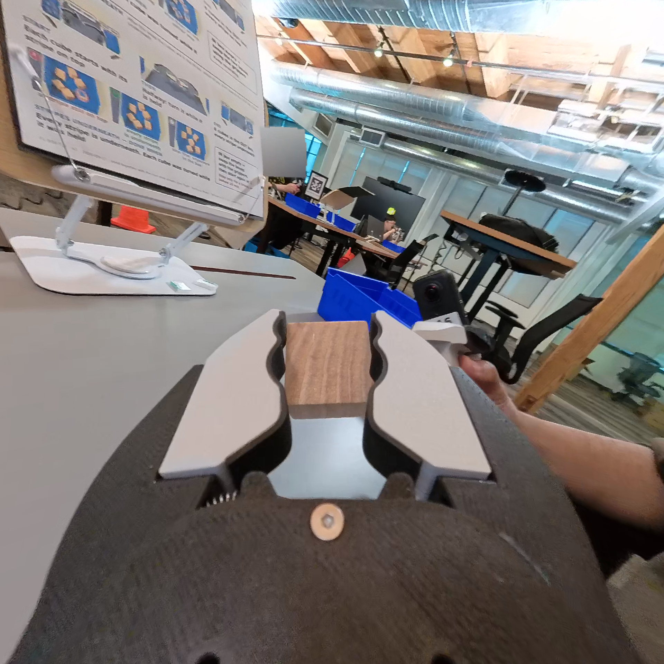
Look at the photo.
<question>How much is the distance from the spot at pixel (4, 569) to the spot at pixel (149, 372)? [meters]</question>
<answer>0.164 meters</answer>
<question>More than 0.06 meters between the camera and the spot at pixel (4, 569)? Return a boolean.</question>
<answer>true</answer>
<question>At what distance from the camera does the spot at pixel (589, 629) appear? [meters]</question>
<answer>0.042 meters</answer>
<question>Give me the direct distance from the spot at pixel (351, 11) to the spot at pixel (589, 629). [meters]</question>
<answer>4.172 meters</answer>
<question>Is the spot at pixel (351, 11) nearer to the camera than the spot at pixel (64, 395), or the other way round?</question>
<answer>the spot at pixel (64, 395)</answer>
<question>How far does the camera sit from the spot at pixel (654, 552)? [meters]</question>
<answer>0.300 meters</answer>
<question>the depth at the spot at pixel (149, 372)? [meters]</question>
<answer>0.278 meters</answer>
<question>Depth reading at the spot at pixel (111, 337)? [meters]</question>
<answer>0.298 meters</answer>
